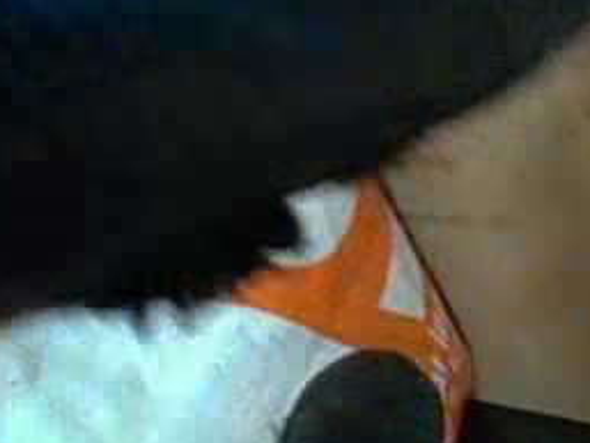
more remote of the spot at pixel (49, 35) and the spot at pixel (497, 377): spot at pixel (497, 377)
the spot at pixel (81, 33)/the spot at pixel (171, 400) farther from lens: spot at pixel (171, 400)
distance from camera to the spot at pixel (177, 432) (cm): 29.0
3D distance between the spot at pixel (81, 33) and the spot at pixel (171, 400) (cm): 26.2
the spot at pixel (568, 125) z distance from camera (cm): 34.2
the spot at pixel (565, 152) depth (from camera) (cm): 34.8
d(the spot at pixel (565, 152), the spot at pixel (177, 432)) (cm): 17.6
true distance the spot at pixel (497, 377) to the spot at pixel (568, 125) (cm): 16.0
